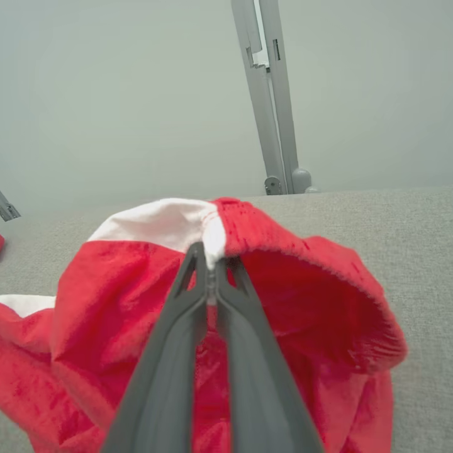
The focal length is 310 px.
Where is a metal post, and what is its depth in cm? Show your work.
Location: (264, 96)
Edge pixels: (251, 99), (289, 92)
Span in the image = √((289 - 251)² + (99 - 92)²) = 39 px
Real span ≈ 7.3 cm
Depth = focal length × real span / span in the image = 310 × 7.3 / 39 = 58.0 cm
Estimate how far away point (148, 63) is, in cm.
63.6
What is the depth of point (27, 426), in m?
0.165
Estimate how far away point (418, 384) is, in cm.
17.7
